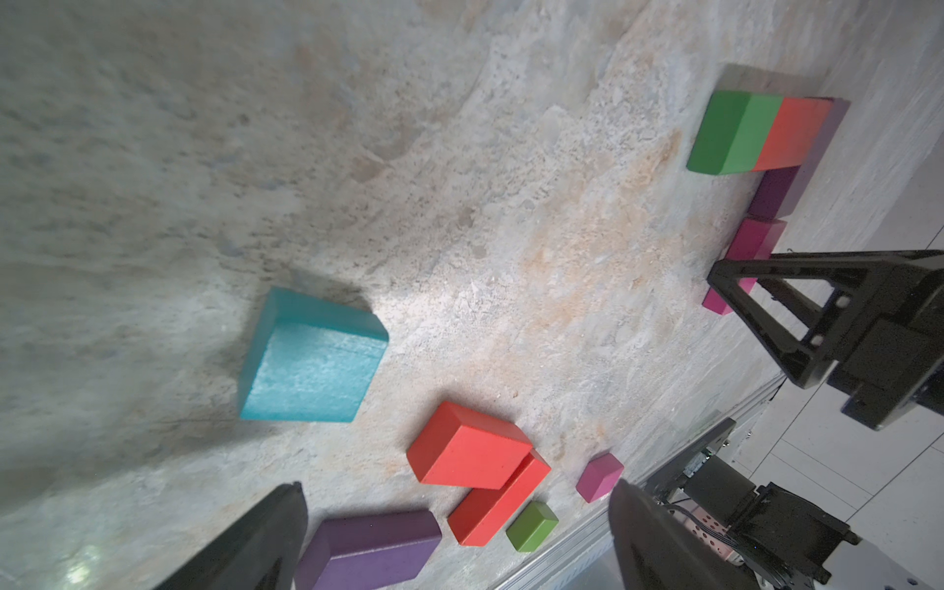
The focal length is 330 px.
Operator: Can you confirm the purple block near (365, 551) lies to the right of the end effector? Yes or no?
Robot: No.
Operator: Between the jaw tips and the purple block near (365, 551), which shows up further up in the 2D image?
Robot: The jaw tips.
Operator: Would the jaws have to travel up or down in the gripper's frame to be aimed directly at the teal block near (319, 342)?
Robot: Up.
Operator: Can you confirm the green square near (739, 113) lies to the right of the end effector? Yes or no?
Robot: Yes.
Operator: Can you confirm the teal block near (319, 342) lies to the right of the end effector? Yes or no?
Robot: No.
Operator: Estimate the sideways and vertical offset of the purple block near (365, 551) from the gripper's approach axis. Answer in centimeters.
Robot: Left by 3.8 cm, down by 5.5 cm.
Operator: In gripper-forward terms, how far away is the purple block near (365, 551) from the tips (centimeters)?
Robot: 1.5 cm.
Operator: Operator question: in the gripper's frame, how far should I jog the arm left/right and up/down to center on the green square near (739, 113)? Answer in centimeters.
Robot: Right by 11.3 cm, up by 9.4 cm.
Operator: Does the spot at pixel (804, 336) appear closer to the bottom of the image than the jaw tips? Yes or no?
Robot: No.
